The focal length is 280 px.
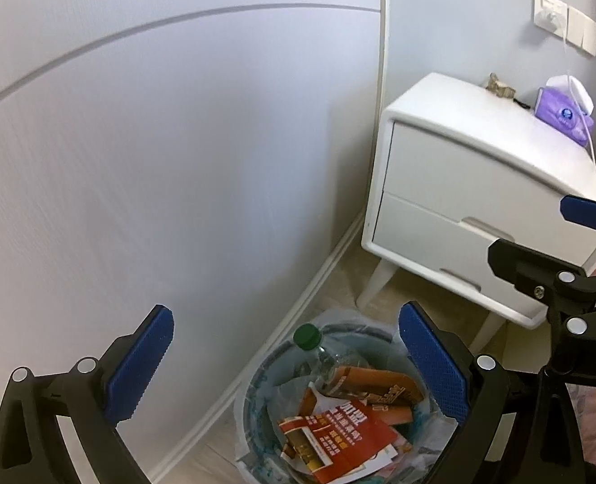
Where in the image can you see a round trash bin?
(257, 391)

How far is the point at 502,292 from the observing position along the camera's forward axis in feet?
1.160

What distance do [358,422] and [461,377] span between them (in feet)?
0.952

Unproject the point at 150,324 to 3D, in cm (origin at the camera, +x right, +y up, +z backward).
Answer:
(-4.9, -2.8, -8.1)

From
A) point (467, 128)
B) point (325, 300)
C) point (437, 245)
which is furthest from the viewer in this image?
point (325, 300)

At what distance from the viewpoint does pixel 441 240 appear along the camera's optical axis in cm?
38.0

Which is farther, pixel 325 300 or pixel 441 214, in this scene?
pixel 325 300

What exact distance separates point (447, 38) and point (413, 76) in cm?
13.1

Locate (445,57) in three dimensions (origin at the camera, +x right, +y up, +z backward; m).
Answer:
(0.329, 0.396, -0.443)

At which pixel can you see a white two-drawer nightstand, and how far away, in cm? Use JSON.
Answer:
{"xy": [482, 188], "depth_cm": 29.3}

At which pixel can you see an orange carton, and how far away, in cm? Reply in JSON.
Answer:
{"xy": [378, 386], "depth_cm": 30.1}

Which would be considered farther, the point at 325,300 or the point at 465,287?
the point at 325,300

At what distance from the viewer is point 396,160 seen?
33.9cm

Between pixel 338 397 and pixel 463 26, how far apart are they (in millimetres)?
703

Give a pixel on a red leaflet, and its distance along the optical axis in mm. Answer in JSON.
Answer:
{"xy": [340, 440], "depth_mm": 260}

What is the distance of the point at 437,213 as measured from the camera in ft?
1.179

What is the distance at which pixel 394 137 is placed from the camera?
31.9 cm

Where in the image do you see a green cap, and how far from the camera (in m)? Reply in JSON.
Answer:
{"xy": [306, 336], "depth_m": 0.304}

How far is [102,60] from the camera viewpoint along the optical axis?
107 millimetres

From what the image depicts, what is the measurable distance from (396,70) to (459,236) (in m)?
0.422

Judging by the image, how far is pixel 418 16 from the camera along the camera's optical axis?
40.2 cm

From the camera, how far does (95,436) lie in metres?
0.036
